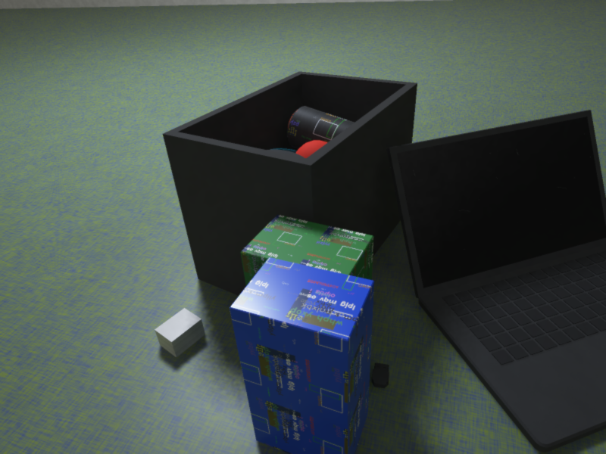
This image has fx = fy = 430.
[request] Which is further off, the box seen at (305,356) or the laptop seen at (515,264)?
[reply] laptop
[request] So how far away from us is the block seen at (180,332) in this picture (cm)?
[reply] 50.0
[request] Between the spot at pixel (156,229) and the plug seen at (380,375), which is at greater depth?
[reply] spot at pixel (156,229)
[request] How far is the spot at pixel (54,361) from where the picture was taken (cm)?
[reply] 50.9
